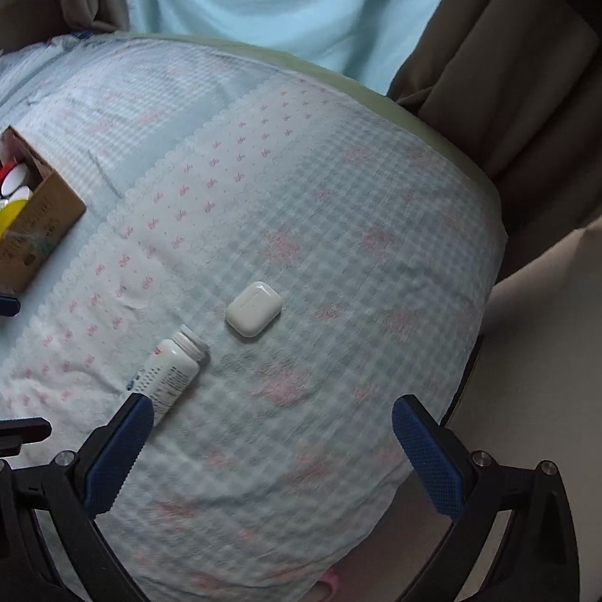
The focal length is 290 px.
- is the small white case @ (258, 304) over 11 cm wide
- no
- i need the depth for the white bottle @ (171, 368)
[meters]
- around 0.247 m
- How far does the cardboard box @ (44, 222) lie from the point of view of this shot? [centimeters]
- around 27.2 cm
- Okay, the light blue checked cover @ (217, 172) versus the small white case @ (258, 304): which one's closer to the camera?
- the small white case
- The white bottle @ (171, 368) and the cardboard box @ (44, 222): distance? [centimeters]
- around 27.2 cm
